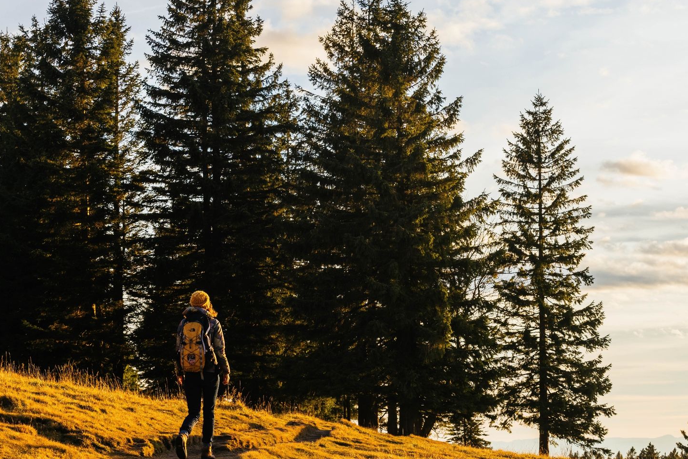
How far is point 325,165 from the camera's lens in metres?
24.5

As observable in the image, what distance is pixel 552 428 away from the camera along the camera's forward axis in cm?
2981

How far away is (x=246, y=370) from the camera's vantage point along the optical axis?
2506 centimetres

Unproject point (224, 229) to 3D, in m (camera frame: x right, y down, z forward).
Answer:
(-4.54, 0.00, 26.38)

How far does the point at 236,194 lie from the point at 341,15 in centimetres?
898

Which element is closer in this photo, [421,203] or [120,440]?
[120,440]

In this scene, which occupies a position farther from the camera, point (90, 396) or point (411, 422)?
point (411, 422)

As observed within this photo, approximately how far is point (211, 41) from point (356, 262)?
11890mm

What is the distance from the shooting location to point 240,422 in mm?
16213

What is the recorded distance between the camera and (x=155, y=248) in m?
26.6

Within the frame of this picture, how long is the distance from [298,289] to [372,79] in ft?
27.9

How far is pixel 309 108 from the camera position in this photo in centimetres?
2736

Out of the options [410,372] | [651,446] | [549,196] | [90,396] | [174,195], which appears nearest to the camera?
[90,396]

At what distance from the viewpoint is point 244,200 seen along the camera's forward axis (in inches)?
1048

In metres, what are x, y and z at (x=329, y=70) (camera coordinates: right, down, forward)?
(-0.60, -6.48, 27.98)

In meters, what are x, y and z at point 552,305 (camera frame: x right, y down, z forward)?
(9.24, 3.33, 30.66)

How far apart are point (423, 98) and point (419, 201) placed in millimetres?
4675

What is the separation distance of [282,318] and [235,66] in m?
10.5

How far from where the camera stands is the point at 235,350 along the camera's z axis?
2524cm

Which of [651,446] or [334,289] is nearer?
[334,289]

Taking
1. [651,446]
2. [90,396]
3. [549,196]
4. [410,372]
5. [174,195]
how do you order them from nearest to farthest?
[90,396]
[410,372]
[174,195]
[549,196]
[651,446]

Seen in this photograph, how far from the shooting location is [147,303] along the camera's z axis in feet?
90.0

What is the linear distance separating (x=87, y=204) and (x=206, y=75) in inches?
303
